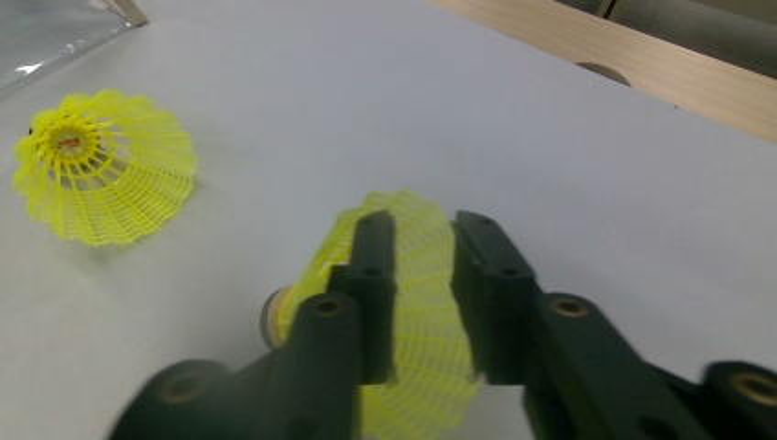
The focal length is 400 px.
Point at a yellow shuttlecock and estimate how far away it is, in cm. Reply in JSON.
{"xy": [103, 178], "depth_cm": 19.2}
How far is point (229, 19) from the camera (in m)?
0.274
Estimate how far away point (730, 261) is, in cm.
18.2
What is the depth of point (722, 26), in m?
1.307
